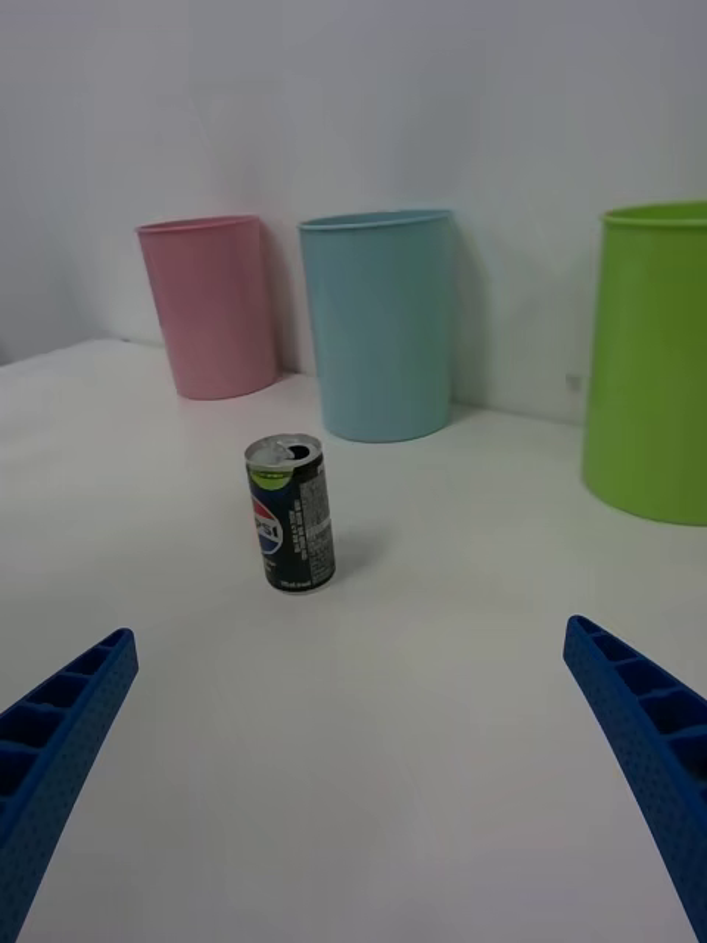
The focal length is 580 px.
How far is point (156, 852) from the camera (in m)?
0.261
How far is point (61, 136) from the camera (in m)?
0.996
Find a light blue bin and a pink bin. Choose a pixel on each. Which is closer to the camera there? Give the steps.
Light blue bin: pixel (379, 305), depth ≈ 56.4 cm
Pink bin: pixel (212, 302), depth ≈ 74.5 cm
Compare the depths: 56.4 < 74.5
Closer: light blue bin
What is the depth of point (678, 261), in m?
0.374
